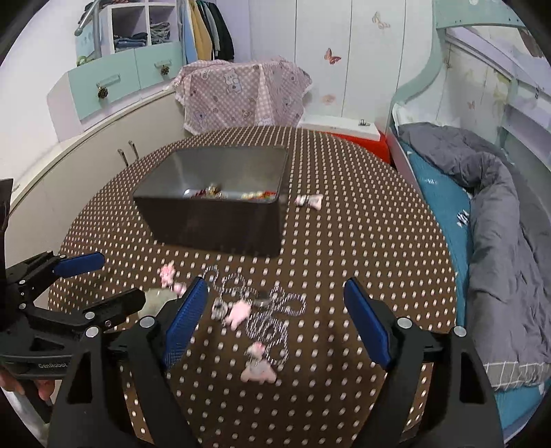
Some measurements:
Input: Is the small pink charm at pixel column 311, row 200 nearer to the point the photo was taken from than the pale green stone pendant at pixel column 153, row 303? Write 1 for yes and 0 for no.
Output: 0
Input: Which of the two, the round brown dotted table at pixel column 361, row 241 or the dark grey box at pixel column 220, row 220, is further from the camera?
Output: round brown dotted table
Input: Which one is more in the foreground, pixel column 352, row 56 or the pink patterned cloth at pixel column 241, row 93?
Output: pink patterned cloth at pixel column 241, row 93
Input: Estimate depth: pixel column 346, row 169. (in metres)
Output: 0.301
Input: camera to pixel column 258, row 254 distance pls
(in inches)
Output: 7.7
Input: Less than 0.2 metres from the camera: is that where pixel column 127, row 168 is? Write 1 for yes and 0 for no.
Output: 0
